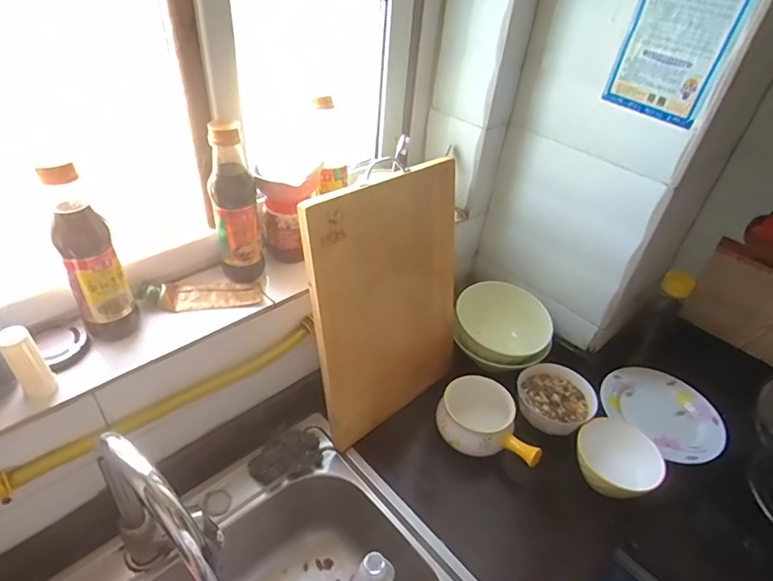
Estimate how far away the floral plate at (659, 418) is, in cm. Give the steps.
Edge pixels: (611, 371), (720, 455)
Physical size ≈ 27.8 cm
Size in pixels = sqrt((720 - 611)^2 + (455 - 371)^2) = 138 px
Focal length ≈ 480 px
Depth = focal length * physical size / size in pixels = 480 * 27.8 / 138 = 96.7 cm
